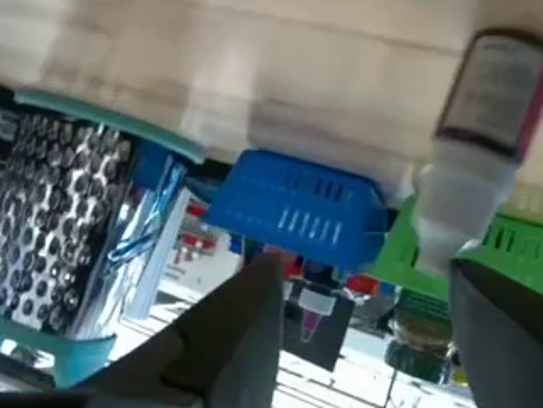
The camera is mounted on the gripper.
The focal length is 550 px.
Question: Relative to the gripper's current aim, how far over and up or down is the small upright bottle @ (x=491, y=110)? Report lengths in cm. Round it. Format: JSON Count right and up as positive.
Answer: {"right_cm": 2, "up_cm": 3}

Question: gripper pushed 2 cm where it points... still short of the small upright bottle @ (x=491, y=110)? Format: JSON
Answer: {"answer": false}

